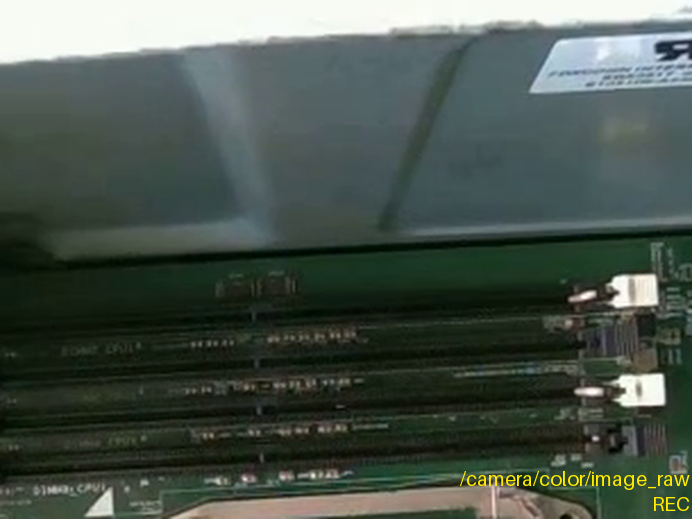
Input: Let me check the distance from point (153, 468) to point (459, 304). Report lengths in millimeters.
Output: 77
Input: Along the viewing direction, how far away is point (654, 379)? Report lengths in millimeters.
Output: 181
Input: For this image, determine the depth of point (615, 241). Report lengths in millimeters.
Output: 204
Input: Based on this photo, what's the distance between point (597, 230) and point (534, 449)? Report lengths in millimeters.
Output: 50
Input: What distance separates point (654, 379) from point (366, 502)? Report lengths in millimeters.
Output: 65
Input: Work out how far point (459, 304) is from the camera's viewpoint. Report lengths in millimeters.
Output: 200
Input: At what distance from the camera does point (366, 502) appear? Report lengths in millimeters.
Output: 192
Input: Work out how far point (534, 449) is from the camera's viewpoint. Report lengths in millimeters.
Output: 195
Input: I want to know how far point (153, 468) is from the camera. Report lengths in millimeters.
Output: 193
